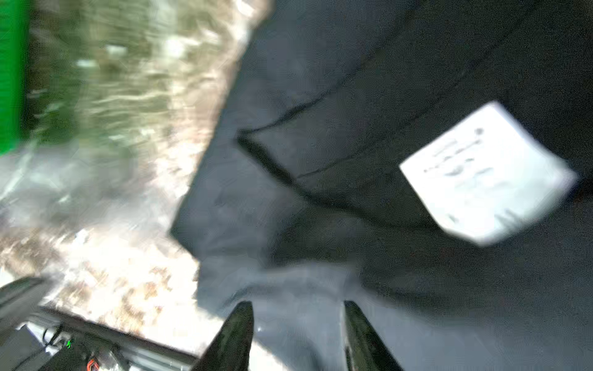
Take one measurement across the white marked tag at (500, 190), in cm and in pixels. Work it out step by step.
Physical size ~ 4.3 cm
Opposite edges: (455, 125), (525, 226)
Apparent size = sqrt((525 - 455)**2 + (226 - 125)**2) = 123 px
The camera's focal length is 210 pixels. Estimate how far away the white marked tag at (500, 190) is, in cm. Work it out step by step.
Depth = focal length * physical size / apparent size = 210 * 4.3 / 123 = 7.3 cm
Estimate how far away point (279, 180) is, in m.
0.109
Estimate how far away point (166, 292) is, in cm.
21.0
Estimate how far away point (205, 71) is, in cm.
10.0
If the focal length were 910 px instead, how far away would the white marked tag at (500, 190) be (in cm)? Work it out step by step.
Depth = focal length * physical size / apparent size = 910 * 4.3 / 123 = 31.8 cm
